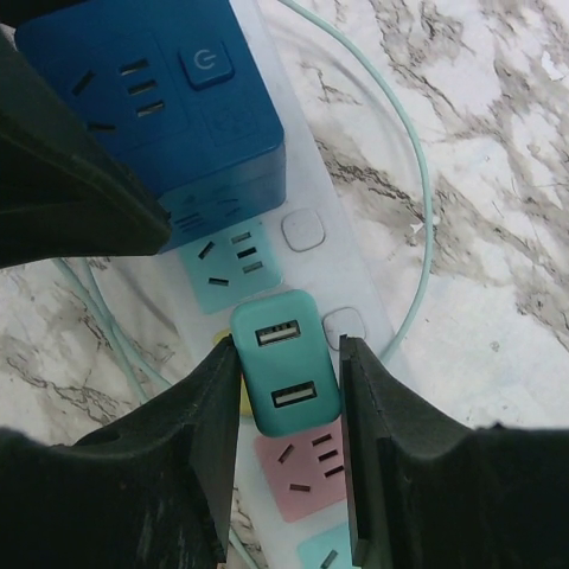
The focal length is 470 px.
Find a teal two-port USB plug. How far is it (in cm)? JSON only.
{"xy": [285, 373], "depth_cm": 13.2}
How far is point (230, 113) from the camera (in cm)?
12.5
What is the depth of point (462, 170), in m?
0.221
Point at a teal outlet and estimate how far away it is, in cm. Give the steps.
Position in the image: (232, 267)
Endpoints: (191, 282), (271, 250)
Span in the image = sqrt((271 - 191)^2 + (282 - 250)^2) = 86 px
Actual span: about 3.6 cm
Depth = focal length * actual span / span in the image = 470 * 3.6 / 86 = 19.7 cm
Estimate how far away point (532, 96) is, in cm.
22.7
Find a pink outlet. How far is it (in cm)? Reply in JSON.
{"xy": [312, 468], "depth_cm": 18.4}
